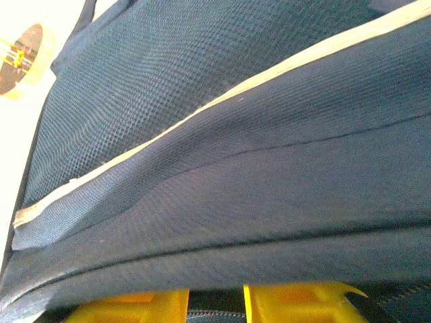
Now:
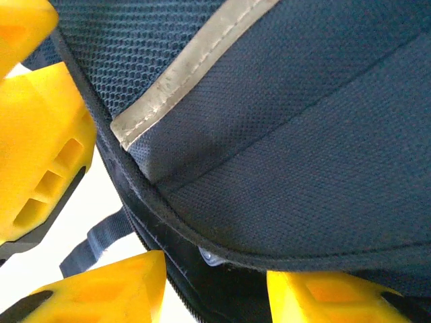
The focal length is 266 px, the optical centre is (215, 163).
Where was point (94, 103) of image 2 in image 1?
moved
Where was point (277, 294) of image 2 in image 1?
out of view
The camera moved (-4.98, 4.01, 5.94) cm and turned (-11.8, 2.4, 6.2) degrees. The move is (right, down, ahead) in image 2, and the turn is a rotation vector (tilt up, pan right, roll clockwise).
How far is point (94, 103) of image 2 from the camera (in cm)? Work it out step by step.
Match in image 1: it moved, so can't triangulate
Estimated depth ≈ 8.7 cm
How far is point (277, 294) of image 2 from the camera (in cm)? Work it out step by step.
Match in image 1: out of view, so can't triangulate
Estimated depth ≈ 7.8 cm
